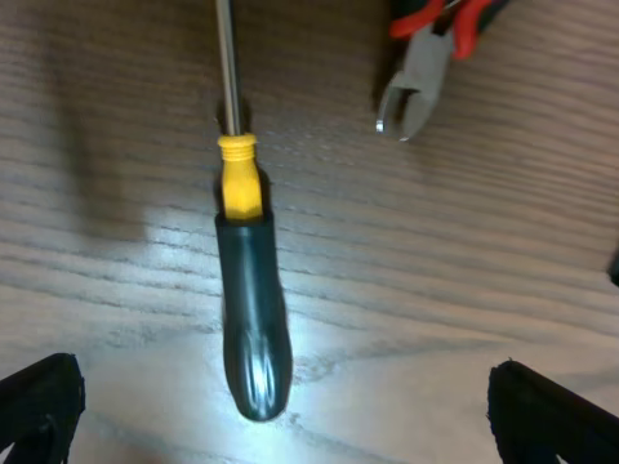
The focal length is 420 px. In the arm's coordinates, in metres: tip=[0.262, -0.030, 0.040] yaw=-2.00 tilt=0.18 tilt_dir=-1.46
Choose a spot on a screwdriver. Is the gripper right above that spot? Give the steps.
Screwdriver: at (254, 326)
Spot straight below the gripper: (265, 299)
Gap right in the image ≈ -0.003 m
Gap up in the image ≈ -0.009 m
Image right, in the arm's axes = (cos(yaw), sin(yaw)) = (cos(-2.00), sin(-2.00)) = (-0.416, -0.909)
Image up, in the arm's axes = (-sin(yaw), cos(yaw)) = (0.909, -0.416)
Move = gap right · image right + gap up · image up = -0.003 · (-0.416, -0.909) + (-0.009) · (0.909, -0.416) = (-0.007, 0.006) m
Goal = tip + move = (0.262, -0.030) + (-0.007, 0.006) = (0.255, -0.024) m
Distance to move = √((-0.007)² + 0.006²) = 0.009 m
Lined up (within 0.02 m)? 0.009 < 0.02, so yes
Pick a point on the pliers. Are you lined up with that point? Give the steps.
Pliers: at (441, 25)
Spot straight below the gripper: (265, 299)
Gap right in the image ≈ 0.050 m
Gap up in the image ≈ 0.078 m
Image right, in the arm's axes = (cos(yaw), sin(yaw)) = (cos(-2.00), sin(-2.00)) = (-0.416, -0.909)
Image up, in the arm's axes = (-sin(yaw), cos(yaw)) = (0.909, -0.416)
Move = gap right · image right + gap up · image up = 0.050 · (-0.416, -0.909) + 0.078 · (0.909, -0.416) = (0.050, -0.078) m
Goal = tip + move = (0.262, -0.030) + (0.050, -0.078) = (0.312, -0.108) m
Distance to move = √(0.050² + (-0.078)²) = 0.093 m
Lined up (within 0.02 m)? 0.093 ≥ 0.02, so no
